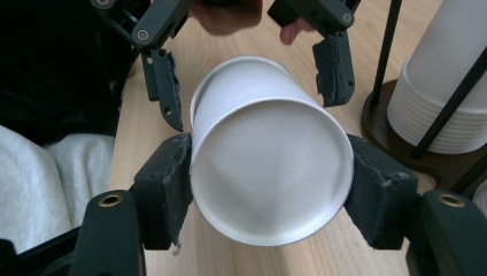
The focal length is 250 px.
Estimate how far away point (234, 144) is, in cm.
7.9
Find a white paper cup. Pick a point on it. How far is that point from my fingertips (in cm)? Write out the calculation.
Where the fingertips would meet: at (262, 152), depth ≈ 11.2 cm
White paper cup: at (271, 171), depth ≈ 8.2 cm
Forward = object depth - fingertip depth = 8.2 - 11.2 = -3.0 cm
Right of the fingertips ≈ 0.1 cm
Down from the fingertips ≈ 0.5 cm
Straight-line distance = √(forward² + right² + down²) = √((-3.0)² + 0.1² + 0.5²) = 3.0 cm
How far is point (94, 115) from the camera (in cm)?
32.9
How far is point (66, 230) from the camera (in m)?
0.216
